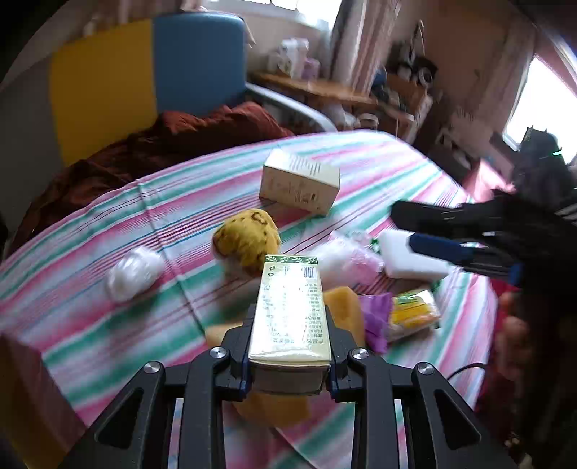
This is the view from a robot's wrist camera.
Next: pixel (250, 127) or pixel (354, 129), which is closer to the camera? pixel (250, 127)
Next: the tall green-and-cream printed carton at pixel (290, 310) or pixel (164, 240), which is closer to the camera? the tall green-and-cream printed carton at pixel (290, 310)
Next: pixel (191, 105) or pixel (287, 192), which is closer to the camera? pixel (287, 192)
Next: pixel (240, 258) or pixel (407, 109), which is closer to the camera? pixel (240, 258)
